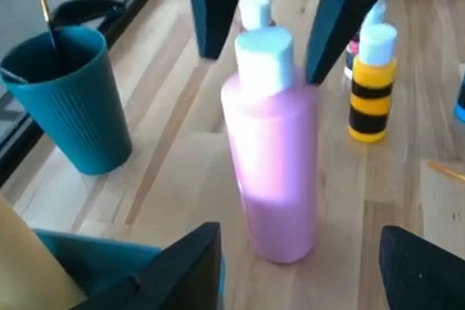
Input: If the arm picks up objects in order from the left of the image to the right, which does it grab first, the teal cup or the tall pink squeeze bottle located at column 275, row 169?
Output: The teal cup
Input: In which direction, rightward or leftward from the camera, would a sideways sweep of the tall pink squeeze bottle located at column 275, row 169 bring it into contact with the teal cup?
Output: Leftward
